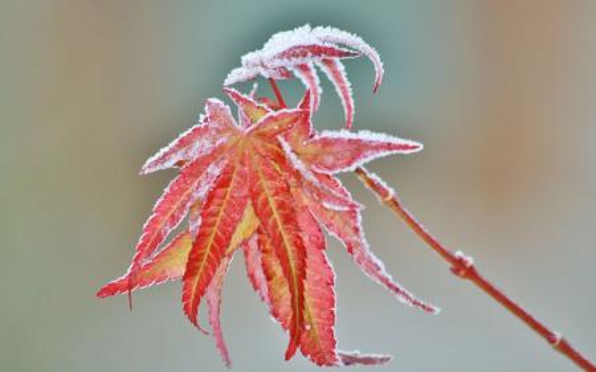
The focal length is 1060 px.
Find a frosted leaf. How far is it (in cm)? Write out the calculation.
Position in the image: (302, 58)
Edges: (241, 58), (382, 64)
Apparent size = √((382 − 241)² + (64 − 58)²) = 141 px
Real size ≈ 2.9 cm
Distance from the camera = focal length × real size ÷ apparent size = 1060 × 2.9 ÷ 141 = 21.8 cm
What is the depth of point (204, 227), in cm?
21.6
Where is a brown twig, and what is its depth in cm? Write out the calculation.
Position in the image: (462, 261)
Edges: (269, 81), (595, 370)
Apparent size = √((595 − 269)² + (370 − 81)²) = 436 px
Real size ≈ 8.7 cm
Distance from the camera = focal length × real size ÷ apparent size = 1060 × 8.7 ÷ 436 = 21.2 cm
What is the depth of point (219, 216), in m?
0.22
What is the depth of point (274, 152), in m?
0.22
